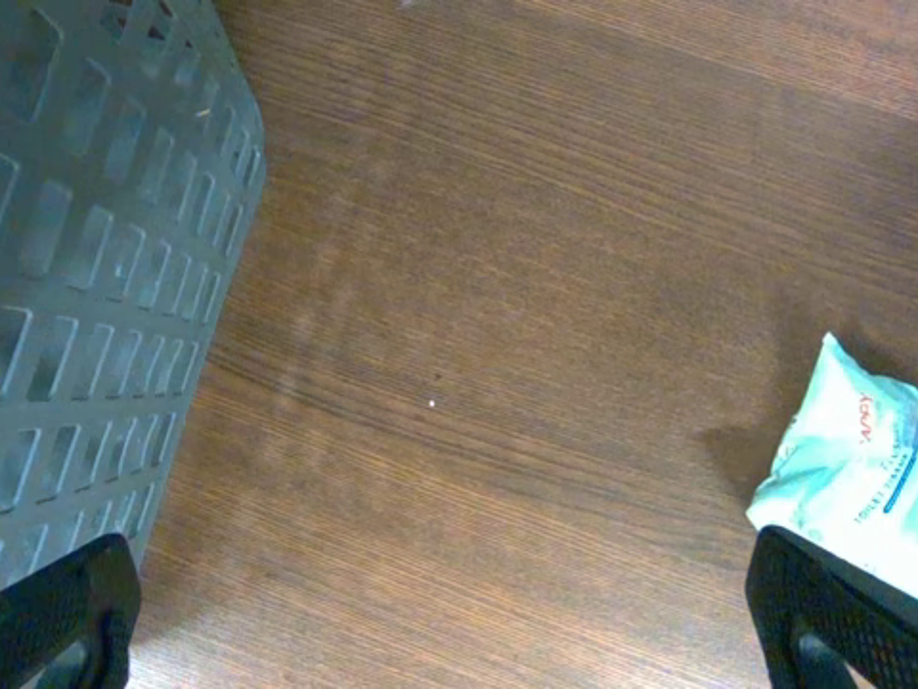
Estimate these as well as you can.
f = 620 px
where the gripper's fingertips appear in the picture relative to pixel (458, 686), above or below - Above
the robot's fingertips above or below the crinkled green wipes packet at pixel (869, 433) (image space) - Below
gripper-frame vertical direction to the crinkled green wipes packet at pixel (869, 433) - Down
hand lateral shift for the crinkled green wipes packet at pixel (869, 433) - Right by 20.8 cm
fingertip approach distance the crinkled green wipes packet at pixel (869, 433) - 18.4 cm
